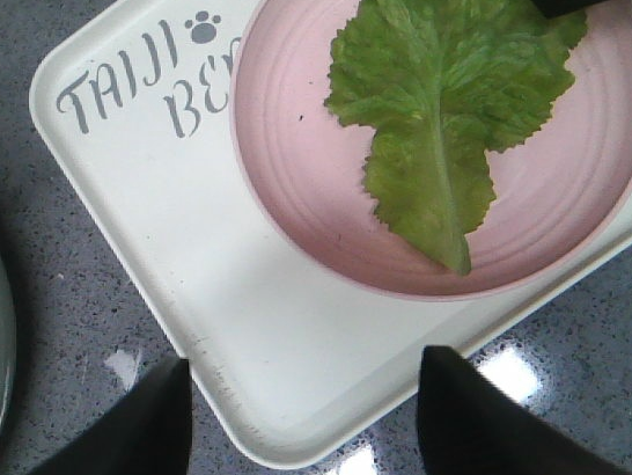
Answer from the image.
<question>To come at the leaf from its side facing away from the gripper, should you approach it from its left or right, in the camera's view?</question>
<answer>Right.</answer>
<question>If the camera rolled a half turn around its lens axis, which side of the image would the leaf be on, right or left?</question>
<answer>Left.</answer>
